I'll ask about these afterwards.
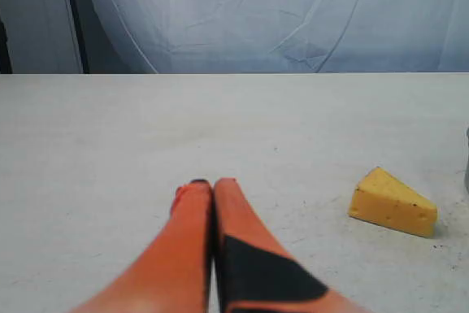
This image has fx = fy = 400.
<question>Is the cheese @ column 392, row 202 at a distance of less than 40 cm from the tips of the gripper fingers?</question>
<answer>yep</answer>
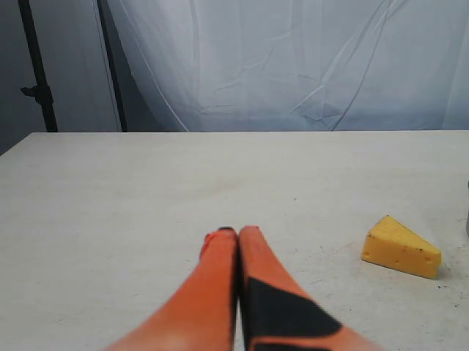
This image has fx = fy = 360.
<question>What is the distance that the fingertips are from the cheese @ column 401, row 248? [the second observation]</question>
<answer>Distance is 29.2 cm.</answer>
